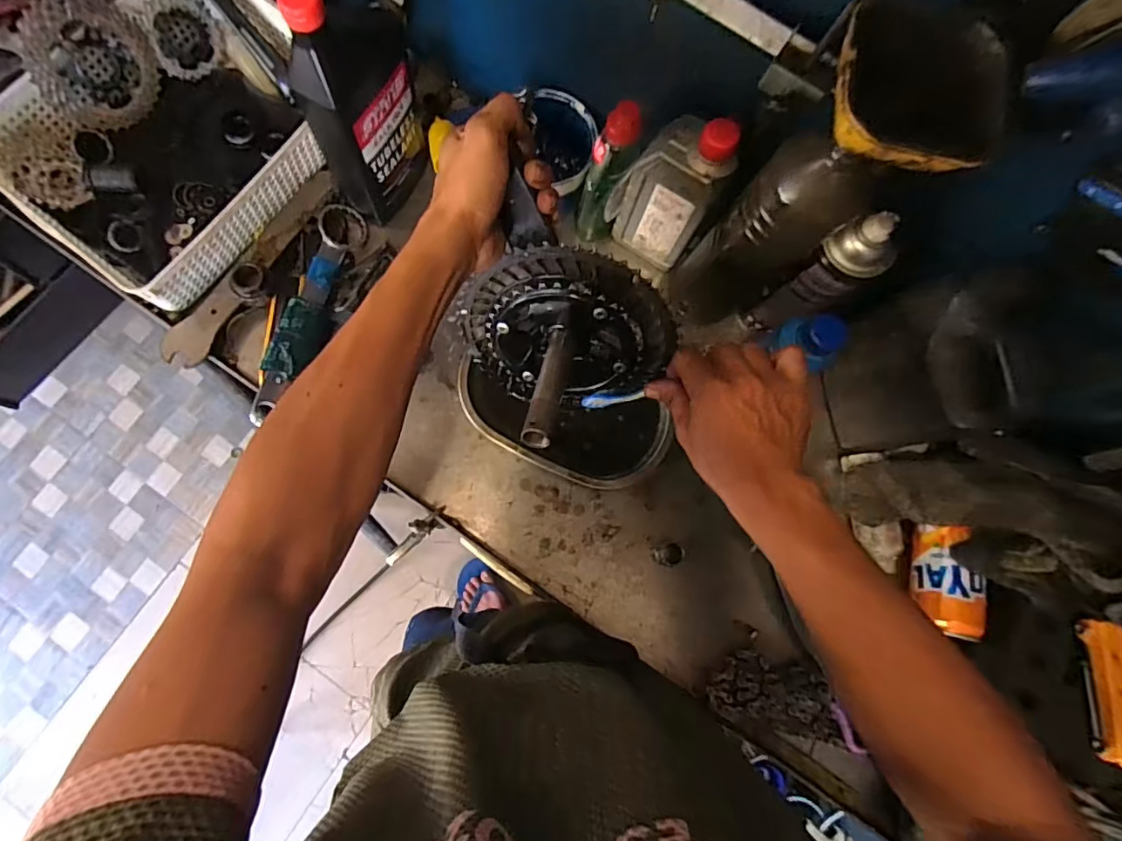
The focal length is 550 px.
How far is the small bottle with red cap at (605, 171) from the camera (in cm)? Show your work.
Edge pixels: (632, 100), (581, 242)
Real size ≈ 15.2 cm
Size in pixels = √((632 − 581)² + (242 − 100)²) = 151 px
Depth = focal length × real size / size in pixels = 550 × 15.2 / 151 = 55.4 cm
